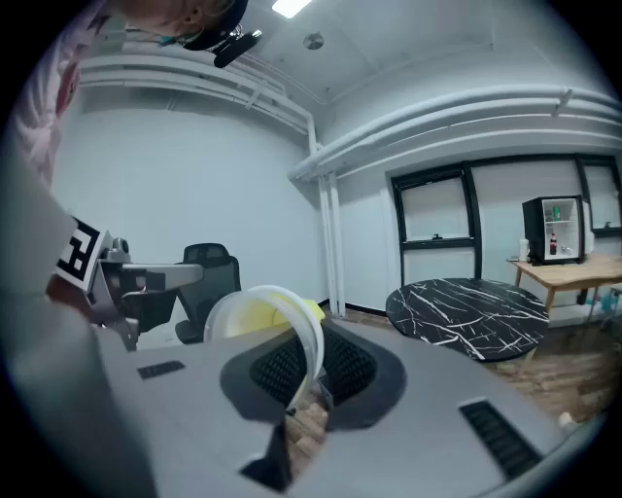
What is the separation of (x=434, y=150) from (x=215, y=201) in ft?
7.489

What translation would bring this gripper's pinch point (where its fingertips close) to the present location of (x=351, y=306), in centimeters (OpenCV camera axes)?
(50.9, 84.2, 189.0)

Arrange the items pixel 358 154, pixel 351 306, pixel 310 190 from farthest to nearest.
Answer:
pixel 310 190 > pixel 351 306 > pixel 358 154

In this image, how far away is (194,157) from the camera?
1.060 metres

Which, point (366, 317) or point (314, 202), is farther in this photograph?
point (314, 202)

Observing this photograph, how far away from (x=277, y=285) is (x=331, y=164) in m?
1.609

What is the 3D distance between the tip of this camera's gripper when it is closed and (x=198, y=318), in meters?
1.133

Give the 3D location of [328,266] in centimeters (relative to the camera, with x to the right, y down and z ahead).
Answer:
(16.5, 29.3, 194.9)

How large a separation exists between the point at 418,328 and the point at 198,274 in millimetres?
641

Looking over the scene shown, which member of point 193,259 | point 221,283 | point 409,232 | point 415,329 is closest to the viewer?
point 415,329

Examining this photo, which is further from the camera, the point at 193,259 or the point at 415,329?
the point at 193,259

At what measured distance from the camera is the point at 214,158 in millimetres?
1206

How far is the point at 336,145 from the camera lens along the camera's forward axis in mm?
1301

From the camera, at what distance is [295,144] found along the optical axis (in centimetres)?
202.2

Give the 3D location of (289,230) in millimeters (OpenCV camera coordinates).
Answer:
(-360, -199, 1871)

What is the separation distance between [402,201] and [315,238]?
132.8 centimetres

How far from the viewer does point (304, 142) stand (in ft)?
7.084

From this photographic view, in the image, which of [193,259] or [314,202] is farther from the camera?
[314,202]

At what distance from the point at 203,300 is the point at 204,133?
1648mm

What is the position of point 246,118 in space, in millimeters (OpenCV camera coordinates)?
(-915, -1652, 1427)

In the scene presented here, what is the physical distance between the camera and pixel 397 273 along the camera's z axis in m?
1.600

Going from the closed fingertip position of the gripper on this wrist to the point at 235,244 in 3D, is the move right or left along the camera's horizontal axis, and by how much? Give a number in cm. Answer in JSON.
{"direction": "left", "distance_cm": 82.1}

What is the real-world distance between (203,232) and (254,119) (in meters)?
1.630

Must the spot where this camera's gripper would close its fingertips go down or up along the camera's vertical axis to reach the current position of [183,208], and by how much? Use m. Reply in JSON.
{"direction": "up", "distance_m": 0.383}

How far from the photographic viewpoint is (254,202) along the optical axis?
1.539m

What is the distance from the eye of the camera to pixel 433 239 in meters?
1.452

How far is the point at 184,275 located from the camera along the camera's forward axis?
0.465 feet
